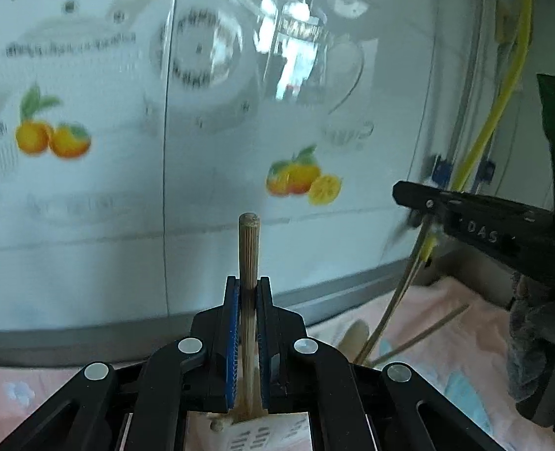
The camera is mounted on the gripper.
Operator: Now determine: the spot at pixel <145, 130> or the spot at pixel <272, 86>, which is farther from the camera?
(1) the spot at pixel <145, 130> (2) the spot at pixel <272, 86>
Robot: 2
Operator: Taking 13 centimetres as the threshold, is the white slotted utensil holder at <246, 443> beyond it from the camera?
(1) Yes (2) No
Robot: 1
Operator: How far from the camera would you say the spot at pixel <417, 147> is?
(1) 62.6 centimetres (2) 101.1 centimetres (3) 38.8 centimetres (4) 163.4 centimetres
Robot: 3
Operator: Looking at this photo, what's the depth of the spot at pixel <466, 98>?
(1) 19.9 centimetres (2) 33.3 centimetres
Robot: 2
